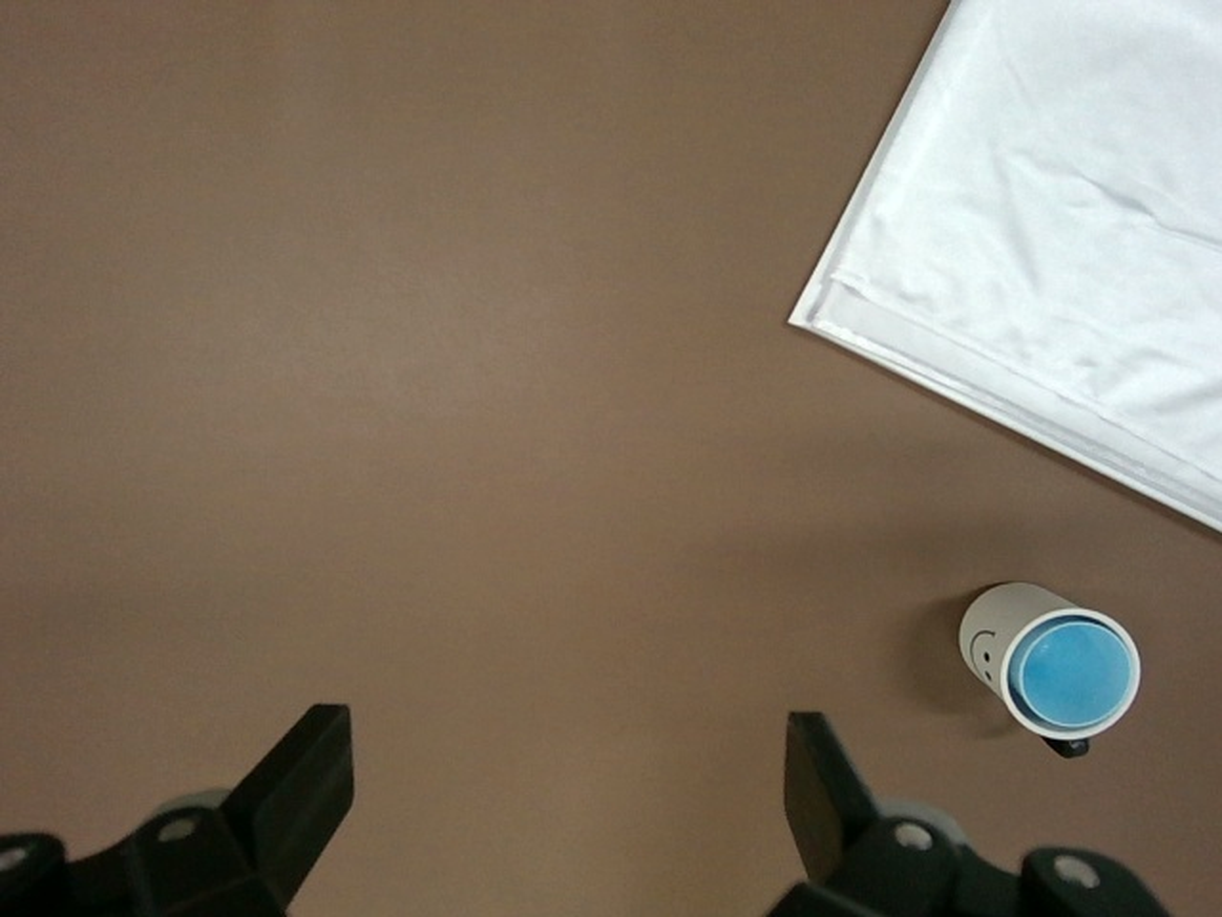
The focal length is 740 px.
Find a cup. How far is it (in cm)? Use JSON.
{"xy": [1062, 667], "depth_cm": 51.2}
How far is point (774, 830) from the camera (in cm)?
62.3
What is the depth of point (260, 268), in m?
0.590
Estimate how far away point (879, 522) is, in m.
0.590
